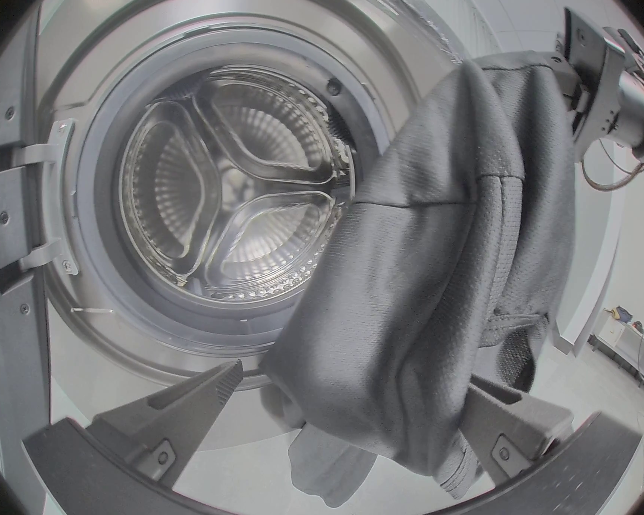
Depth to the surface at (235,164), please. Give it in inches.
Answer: 14.7 inches.
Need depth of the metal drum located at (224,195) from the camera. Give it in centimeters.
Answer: 38.8 centimeters.
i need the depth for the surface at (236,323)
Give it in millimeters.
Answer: 242 millimeters.
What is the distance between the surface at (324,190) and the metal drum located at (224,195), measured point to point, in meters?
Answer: 0.256 meters.
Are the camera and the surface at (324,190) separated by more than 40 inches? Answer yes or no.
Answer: No.
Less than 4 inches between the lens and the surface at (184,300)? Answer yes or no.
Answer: No.
